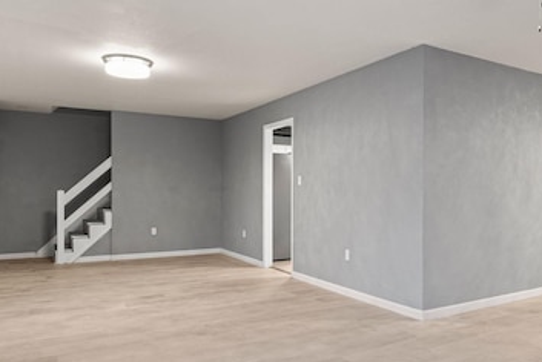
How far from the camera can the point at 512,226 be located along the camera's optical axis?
15.2 ft

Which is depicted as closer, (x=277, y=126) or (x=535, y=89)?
(x=535, y=89)

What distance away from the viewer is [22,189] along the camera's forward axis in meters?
8.95

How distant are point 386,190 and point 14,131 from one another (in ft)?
23.5

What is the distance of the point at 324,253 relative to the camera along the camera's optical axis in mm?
5547

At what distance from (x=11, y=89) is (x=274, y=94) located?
11.6 ft

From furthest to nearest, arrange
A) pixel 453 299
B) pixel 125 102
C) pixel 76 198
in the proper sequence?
pixel 76 198 > pixel 125 102 > pixel 453 299

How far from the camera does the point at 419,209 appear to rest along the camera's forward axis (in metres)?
4.10

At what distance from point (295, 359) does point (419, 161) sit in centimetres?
209

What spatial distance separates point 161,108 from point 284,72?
3.34 m

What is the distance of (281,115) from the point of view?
266 inches

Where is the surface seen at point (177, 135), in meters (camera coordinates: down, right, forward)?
(-0.82, -1.64, 8.79)

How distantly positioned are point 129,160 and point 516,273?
6.49 m

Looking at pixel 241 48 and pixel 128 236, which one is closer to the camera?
pixel 241 48

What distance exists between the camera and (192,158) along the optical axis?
889cm

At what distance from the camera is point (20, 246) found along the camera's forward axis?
8916mm

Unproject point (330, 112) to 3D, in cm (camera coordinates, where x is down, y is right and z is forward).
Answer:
(-83, 75, 551)

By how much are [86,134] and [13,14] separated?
5.70 meters

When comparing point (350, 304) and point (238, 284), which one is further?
point (238, 284)

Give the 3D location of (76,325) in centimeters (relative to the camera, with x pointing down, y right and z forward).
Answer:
(128, -167, 432)

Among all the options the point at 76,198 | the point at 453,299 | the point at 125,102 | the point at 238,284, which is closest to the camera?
the point at 453,299

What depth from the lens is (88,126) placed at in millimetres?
9410

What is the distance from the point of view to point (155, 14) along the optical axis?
3.74 meters
